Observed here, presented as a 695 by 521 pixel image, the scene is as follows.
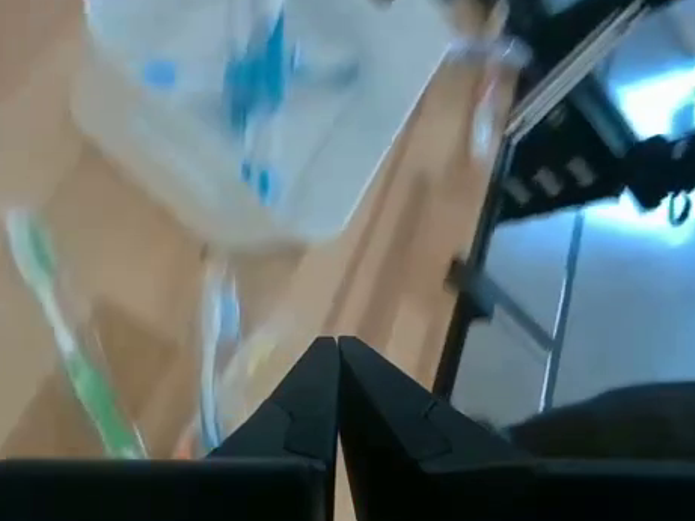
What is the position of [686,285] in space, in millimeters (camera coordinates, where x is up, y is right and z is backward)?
(-154, 2073, -3201)

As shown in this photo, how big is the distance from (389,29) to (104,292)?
0.234 metres

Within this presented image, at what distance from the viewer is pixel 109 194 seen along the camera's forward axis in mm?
236

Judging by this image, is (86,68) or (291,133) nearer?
(86,68)

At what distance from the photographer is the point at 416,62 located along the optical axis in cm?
30.7

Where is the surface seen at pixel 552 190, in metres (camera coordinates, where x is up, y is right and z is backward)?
(0.092, 0.266, -0.669)

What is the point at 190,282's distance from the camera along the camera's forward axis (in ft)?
0.842

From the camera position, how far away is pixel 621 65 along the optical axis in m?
3.232

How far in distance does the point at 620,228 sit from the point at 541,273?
91.6 centimetres

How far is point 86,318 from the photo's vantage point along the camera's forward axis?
0.219 m

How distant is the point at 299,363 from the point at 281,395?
0.015 m

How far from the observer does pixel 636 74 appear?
11.046 feet

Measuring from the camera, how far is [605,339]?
241.4cm

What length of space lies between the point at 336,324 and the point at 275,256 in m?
0.061

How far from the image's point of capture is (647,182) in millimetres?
642

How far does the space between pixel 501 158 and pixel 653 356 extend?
273.6 centimetres

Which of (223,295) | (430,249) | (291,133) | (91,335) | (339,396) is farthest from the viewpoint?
(430,249)

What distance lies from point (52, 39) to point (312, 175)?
0.160 meters

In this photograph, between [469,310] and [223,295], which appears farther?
[469,310]

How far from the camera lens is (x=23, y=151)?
8.39 inches

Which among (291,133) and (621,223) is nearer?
(291,133)

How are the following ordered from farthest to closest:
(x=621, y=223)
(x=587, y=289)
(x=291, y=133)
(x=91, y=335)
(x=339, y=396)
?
(x=621, y=223), (x=587, y=289), (x=291, y=133), (x=91, y=335), (x=339, y=396)

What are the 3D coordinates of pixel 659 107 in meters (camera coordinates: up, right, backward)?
(1.033, 2.093, -3.508)
